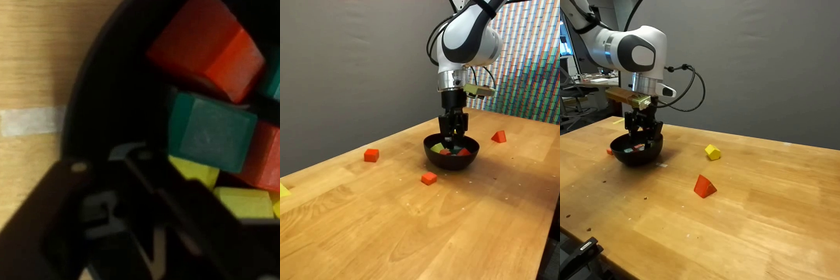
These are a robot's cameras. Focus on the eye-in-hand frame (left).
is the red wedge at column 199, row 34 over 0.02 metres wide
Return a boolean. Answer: True
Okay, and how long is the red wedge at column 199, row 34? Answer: 0.044 metres
